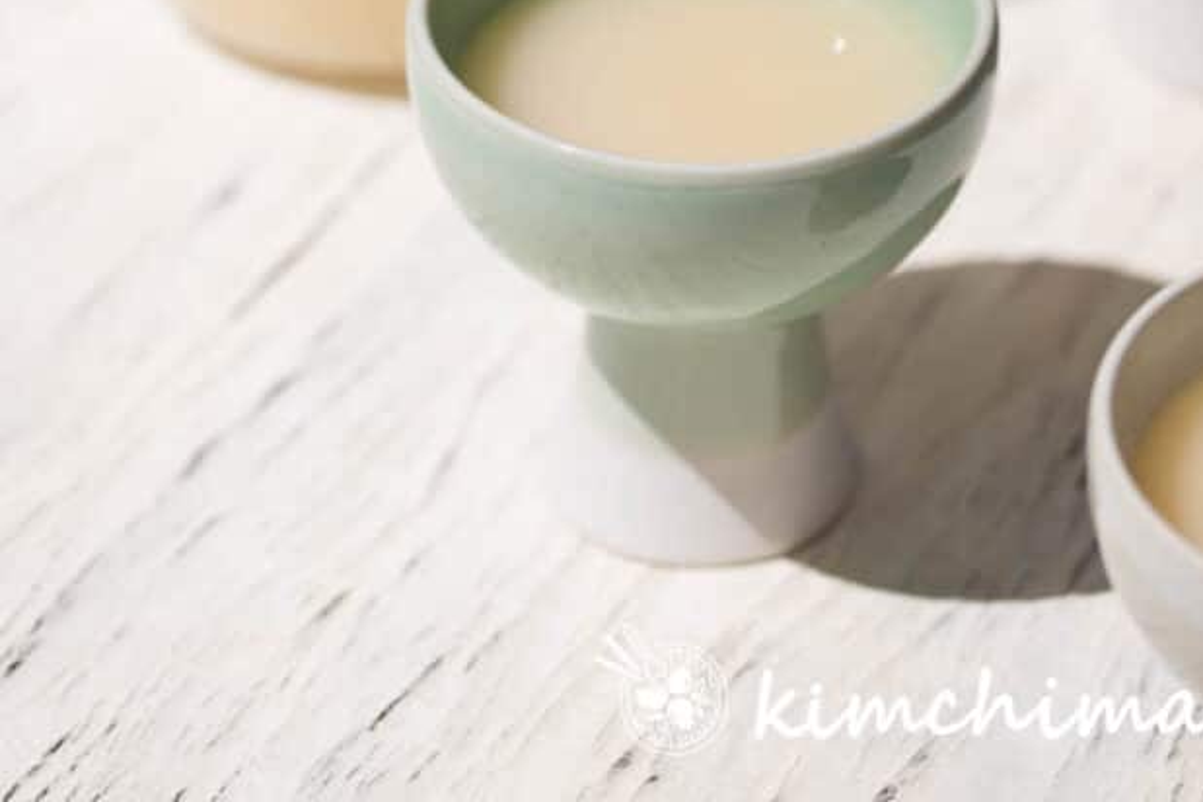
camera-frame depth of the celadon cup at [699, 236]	23 inches
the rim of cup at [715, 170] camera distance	23 inches
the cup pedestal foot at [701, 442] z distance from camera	25 inches
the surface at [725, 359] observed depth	25 inches
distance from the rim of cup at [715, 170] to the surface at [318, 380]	4 inches
